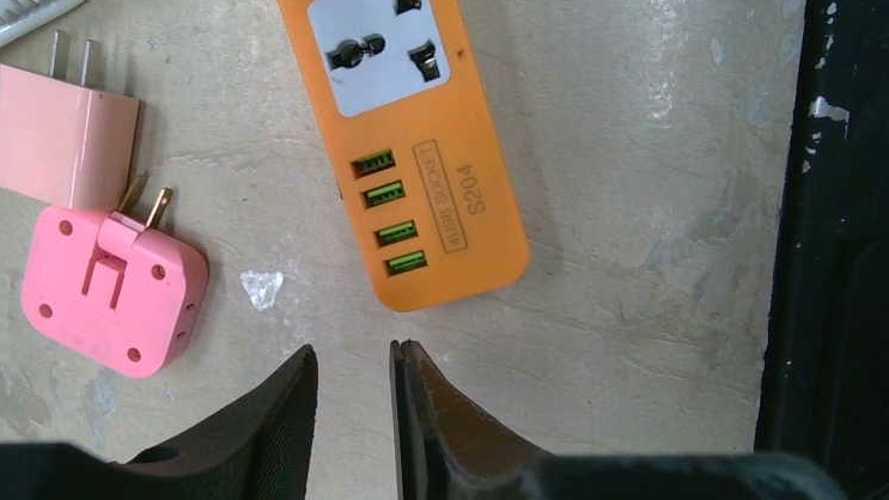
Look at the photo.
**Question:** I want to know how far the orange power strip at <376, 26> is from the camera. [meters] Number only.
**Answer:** 0.144

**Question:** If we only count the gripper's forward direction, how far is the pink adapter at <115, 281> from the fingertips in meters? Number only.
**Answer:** 0.043

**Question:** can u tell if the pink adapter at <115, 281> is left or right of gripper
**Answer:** left

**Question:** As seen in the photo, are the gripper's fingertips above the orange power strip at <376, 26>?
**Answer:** no

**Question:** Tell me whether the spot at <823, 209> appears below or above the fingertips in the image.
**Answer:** above

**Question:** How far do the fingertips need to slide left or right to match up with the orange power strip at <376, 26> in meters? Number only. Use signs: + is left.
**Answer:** -0.004

